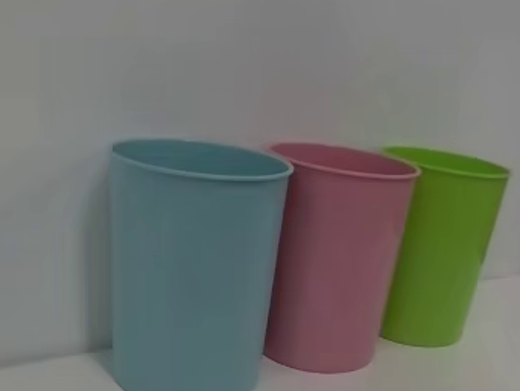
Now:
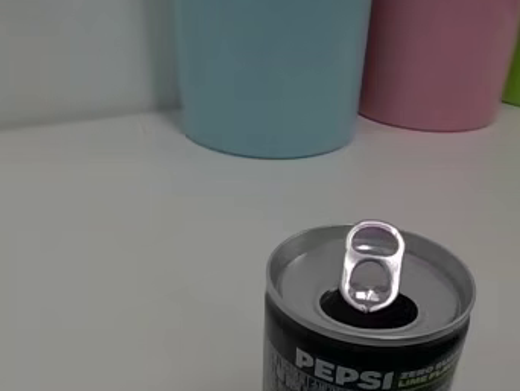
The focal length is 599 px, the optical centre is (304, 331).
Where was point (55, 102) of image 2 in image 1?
[2, 350]
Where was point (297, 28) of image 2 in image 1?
[214, 317]
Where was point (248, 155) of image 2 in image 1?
out of view
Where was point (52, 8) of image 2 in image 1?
[9, 281]
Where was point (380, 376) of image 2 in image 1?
out of view
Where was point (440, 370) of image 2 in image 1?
out of view
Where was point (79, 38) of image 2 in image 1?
[29, 301]
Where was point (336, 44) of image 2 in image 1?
[245, 326]
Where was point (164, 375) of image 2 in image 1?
out of view
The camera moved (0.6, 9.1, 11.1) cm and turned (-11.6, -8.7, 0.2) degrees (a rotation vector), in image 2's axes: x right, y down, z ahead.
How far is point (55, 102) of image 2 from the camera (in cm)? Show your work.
In image 1: (2, 350)
Lens distortion: small
With the camera's turn undone = (2, 350) rotated by (11.6, 8.7, -0.2) degrees = (106, 231)
Shift in y = 231 - 102 = 129 px
Pixels from centre = 231 - 331 = -100 px
Depth = (focal length * move down - pixels from centre * move ahead) / shift = (599 * 9.1 - (-100) * 11.1) / 129 = (5450.9 - (-1110)) / 129 = 6560.9 / 129 = 50.9 cm
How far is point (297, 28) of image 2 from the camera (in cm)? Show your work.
In image 1: (214, 317)
Lens distortion: small
With the camera's turn undone = (214, 317) rotated by (11.6, 8.7, -0.2) degrees = (305, 194)
Shift in y = 194 - 28 = 166 px
Pixels from centre = 194 - 331 = -137 px
Depth = (focal length * move down - pixels from centre * move ahead) / shift = (599 * 9.1 - (-137) * 11.1) / 166 = (5450.9 - (-1520.7)) / 166 = 6971.6 / 166 = 42.0 cm
